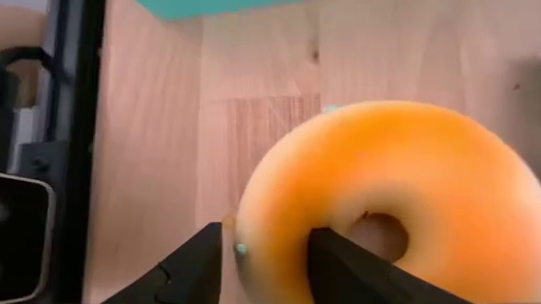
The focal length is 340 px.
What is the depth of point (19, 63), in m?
0.14
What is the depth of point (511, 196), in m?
0.08
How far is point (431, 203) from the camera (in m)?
0.09
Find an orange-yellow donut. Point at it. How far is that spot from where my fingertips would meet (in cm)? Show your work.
Where the fingertips would meet: pixel (268, 237), depth ~ 10.9 cm
Orange-yellow donut: pixel (403, 192), depth ~ 9.2 cm
Ahead = object depth - fingertip depth = 9.2 - 10.9 = -1.7 cm
Right of the fingertips ~ 3.6 cm
Down from the fingertips ~ -1.5 cm
Straight-line distance = sqrt(ahead**2 + right**2 + down**2) = sqrt((-1.7)**2 + 3.6**2 + (-1.5)**2) = 4.3 cm
